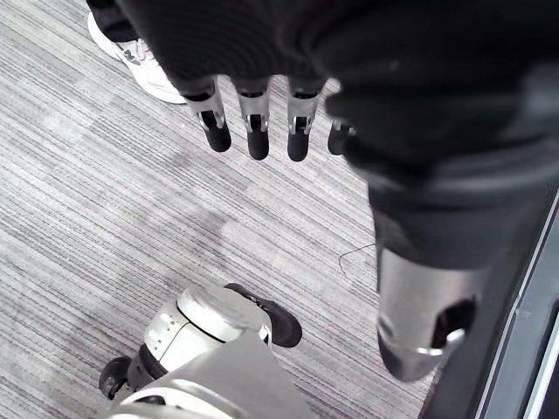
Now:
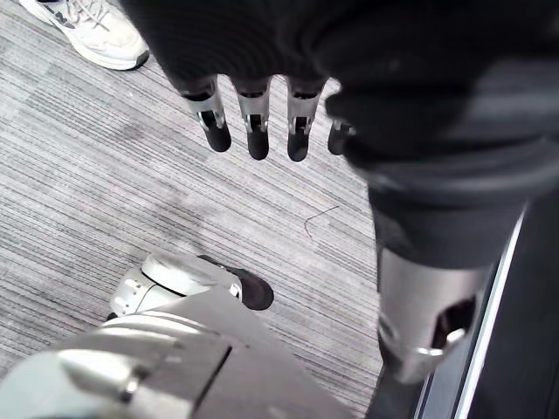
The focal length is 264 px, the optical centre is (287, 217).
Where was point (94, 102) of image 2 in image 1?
[150, 131]
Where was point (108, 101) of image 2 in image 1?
[162, 131]
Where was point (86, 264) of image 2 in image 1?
[124, 282]
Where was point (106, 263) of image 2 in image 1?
[143, 283]
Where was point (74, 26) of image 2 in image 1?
[140, 63]
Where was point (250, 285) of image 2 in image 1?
[279, 319]
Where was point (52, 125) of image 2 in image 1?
[111, 150]
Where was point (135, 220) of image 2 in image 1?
[174, 243]
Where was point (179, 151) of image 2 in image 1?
[221, 180]
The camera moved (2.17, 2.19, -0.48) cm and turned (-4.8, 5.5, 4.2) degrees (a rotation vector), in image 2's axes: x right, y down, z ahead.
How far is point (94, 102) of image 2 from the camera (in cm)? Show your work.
In image 1: (150, 131)
Lens distortion: small
Without the rotation = (150, 131) rotated by (4.8, -5.5, -4.2) degrees = (103, 112)
Shift in y = 112 - 102 = 10 px
Pixels from centre = 112 - 217 = -105 px
Depth = (focal length * move down - pixels from centre * move ahead) / shift = (264 * 2.19 - (-105) * (-0.48)) / 10 = (578.16 - 50.4) / 10 = 527.76 / 10 = 52.8 cm
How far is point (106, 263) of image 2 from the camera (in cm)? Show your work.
In image 1: (143, 283)
Lens distortion: small
Without the rotation = (143, 283) rotated by (4.8, -5.5, -4.2) degrees = (116, 275)
Shift in y = 275 - 263 = 12 px
Pixels from centre = 275 - 217 = 58 px
Depth = (focal length * move down - pixels from centre * move ahead) / shift = (264 * 2.19 - 58 * (-0.48)) / 12 = (578.16 - (-27.84)) / 12 = 606 / 12 = 50.5 cm
